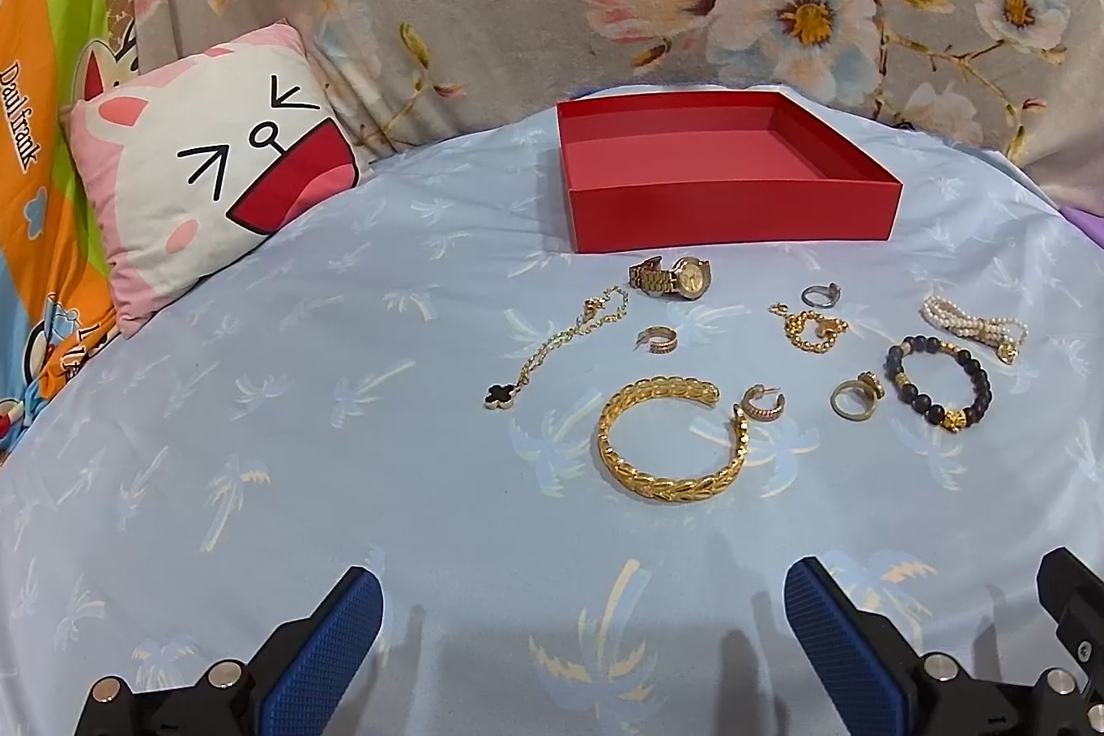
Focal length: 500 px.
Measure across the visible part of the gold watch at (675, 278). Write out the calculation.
True span: about 4.6 cm
Endpoints: (628, 277), (710, 279)
Apparent span = sqrt((710 - 628)^2 + (279 - 277)^2) = 82 px
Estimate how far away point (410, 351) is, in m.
0.250
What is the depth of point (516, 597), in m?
0.145
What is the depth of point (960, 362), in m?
0.201
